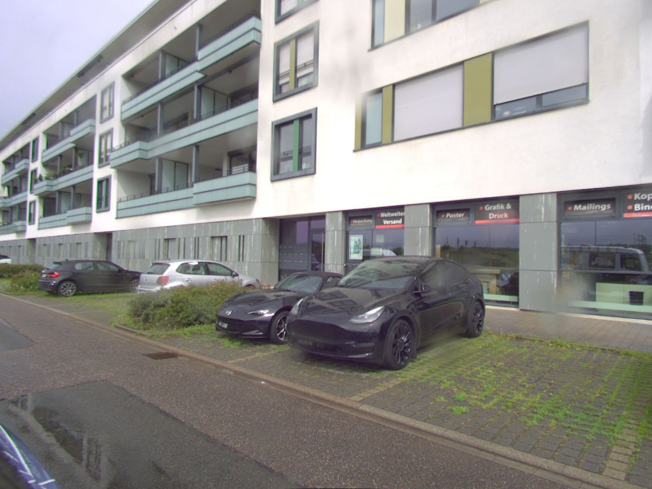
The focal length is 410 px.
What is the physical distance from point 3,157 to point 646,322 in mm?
75678

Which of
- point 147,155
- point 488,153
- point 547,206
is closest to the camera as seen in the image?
point 547,206

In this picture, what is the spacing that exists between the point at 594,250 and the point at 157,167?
2772 cm

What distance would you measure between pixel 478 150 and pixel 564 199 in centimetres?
271

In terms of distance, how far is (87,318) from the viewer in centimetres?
1033

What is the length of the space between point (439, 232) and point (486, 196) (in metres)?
1.91

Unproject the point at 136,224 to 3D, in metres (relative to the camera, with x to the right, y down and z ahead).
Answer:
(-12.73, -1.30, 27.74)

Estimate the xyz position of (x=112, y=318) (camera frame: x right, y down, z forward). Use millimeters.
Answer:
(-5351, 1794, 10340)

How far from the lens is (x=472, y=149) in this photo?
1190 cm

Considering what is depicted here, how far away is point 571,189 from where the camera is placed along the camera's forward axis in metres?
10.3

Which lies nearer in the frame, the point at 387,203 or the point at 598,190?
the point at 598,190

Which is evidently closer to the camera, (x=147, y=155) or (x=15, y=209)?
(x=147, y=155)

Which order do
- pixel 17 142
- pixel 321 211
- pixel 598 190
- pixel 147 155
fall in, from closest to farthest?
pixel 598 190, pixel 321 211, pixel 147 155, pixel 17 142

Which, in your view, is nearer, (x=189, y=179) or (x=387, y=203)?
(x=387, y=203)

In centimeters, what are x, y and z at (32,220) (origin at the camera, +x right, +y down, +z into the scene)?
(-3310, -261, 4677)

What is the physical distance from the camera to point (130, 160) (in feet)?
91.2

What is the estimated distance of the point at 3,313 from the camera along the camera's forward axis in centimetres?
1047

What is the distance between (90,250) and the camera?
110 feet

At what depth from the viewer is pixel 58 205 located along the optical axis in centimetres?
4125

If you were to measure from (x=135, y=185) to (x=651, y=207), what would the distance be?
31.5m

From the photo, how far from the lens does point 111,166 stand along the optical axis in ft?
104

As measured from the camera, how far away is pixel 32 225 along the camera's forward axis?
1845 inches

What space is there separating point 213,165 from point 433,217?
19.7 m
